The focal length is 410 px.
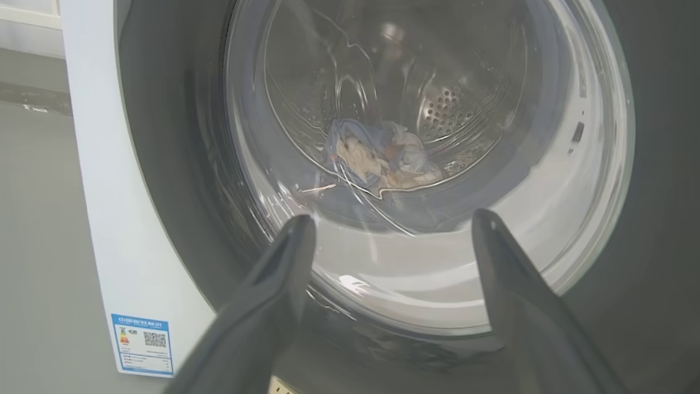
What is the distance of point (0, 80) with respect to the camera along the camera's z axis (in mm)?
1047

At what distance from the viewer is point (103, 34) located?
0.335 meters

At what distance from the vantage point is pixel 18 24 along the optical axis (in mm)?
1078

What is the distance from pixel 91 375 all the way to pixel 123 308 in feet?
0.486

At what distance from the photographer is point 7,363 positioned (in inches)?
22.87

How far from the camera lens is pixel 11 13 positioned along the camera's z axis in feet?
3.256

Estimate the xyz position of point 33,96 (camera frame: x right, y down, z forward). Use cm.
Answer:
(-79.3, -25.4, 107.1)

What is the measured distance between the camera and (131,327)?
526mm

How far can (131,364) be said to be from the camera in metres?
0.565

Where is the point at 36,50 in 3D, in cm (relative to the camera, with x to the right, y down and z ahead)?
(-83.2, -39.0, 111.6)

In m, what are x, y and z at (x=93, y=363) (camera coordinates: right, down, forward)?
(-0.338, 0.220, 0.596)

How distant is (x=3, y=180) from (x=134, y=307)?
61.4cm

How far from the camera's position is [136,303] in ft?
1.654

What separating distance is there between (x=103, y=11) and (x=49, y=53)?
1.042 m

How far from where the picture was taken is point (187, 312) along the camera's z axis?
1.664ft

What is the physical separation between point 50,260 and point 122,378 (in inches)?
11.21

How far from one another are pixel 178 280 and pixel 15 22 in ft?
3.460
